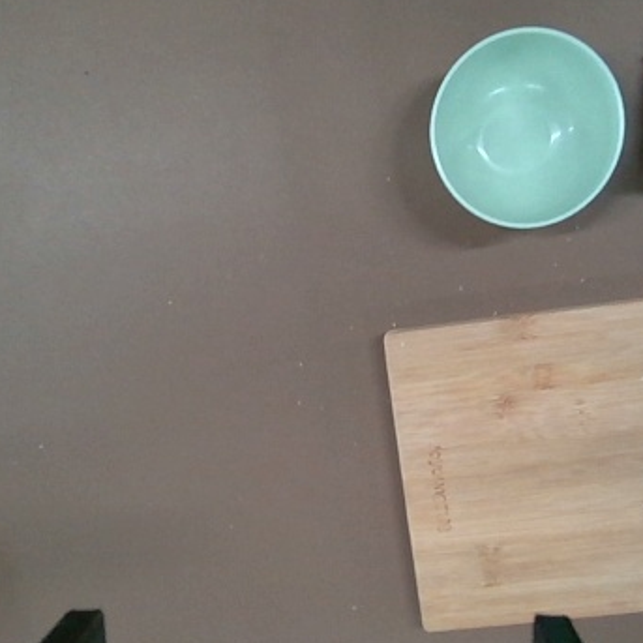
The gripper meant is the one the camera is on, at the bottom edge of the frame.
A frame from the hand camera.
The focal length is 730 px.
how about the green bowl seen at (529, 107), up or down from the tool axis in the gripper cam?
up
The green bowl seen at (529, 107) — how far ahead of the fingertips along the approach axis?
about 0.341 meters
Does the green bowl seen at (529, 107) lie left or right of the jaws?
right
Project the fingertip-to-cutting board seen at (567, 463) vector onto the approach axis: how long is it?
about 0.361 meters
